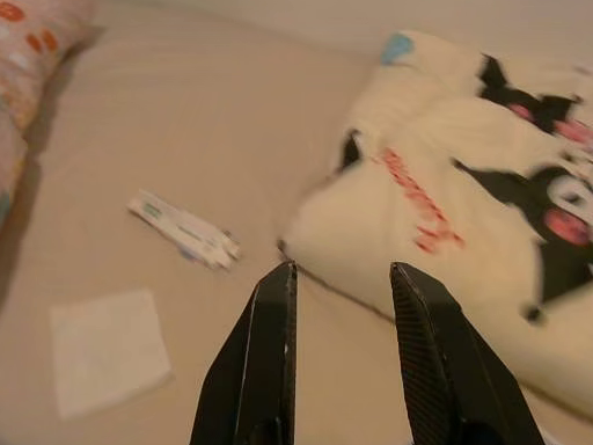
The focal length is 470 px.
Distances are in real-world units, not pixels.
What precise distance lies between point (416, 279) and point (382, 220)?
406 mm

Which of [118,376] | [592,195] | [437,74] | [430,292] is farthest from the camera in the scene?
[437,74]

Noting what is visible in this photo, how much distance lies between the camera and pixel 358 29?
949 mm

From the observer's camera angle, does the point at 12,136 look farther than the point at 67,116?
No

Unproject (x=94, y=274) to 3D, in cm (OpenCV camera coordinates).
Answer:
(-21.5, 5.5, 50.8)

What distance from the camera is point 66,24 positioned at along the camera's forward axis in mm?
720

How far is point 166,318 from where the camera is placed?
48.8cm

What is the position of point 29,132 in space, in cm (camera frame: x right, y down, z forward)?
(-35.5, -11.9, 63.3)

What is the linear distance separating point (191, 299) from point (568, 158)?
49.6 centimetres

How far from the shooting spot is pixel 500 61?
86.2 centimetres

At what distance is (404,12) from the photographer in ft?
2.962

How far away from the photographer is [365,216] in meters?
0.504

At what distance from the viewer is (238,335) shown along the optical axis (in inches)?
3.25

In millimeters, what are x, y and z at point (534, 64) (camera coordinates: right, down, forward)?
(444, -294, 869)

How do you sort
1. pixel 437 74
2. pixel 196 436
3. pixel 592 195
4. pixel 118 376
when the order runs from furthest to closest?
pixel 437 74 > pixel 592 195 > pixel 118 376 > pixel 196 436

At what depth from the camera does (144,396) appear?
43.5 cm

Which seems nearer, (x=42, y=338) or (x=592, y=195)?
(x=42, y=338)

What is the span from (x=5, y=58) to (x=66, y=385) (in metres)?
0.393

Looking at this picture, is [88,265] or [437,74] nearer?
[88,265]

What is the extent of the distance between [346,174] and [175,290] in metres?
0.232

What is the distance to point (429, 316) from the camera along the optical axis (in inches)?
3.29

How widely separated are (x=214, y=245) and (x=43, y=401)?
0.729ft

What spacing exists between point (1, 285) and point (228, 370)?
0.498 metres
